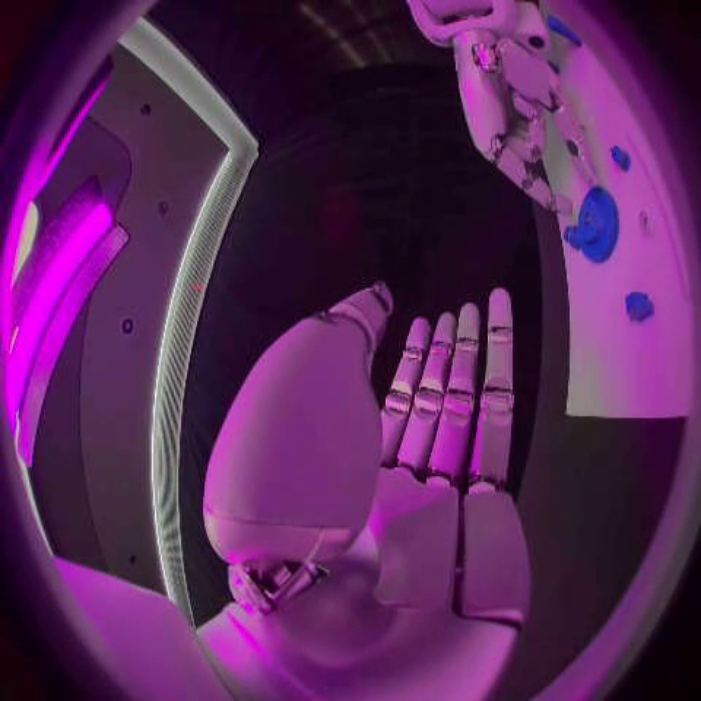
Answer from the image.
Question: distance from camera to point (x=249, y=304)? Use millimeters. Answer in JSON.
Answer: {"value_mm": 872}

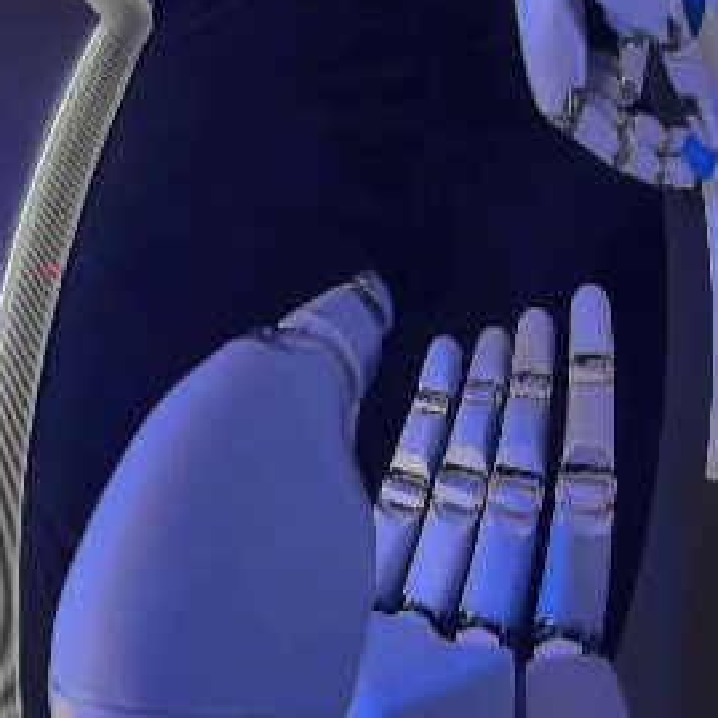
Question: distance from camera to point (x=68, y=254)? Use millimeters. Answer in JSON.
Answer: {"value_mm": 1051}

